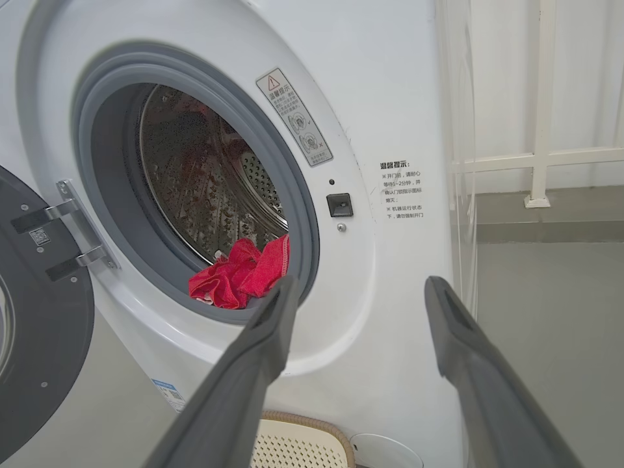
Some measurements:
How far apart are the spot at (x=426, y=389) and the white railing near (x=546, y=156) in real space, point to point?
They're about 794 millimetres apart.
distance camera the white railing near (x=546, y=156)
Somewhere near 784 millimetres.
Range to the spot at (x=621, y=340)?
Approximately 515 millimetres.
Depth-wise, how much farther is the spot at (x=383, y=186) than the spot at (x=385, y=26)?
46 millimetres, approximately.
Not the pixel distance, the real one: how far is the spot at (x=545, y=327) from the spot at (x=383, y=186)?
roughly 607 millimetres
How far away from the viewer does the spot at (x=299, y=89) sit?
238 millimetres.
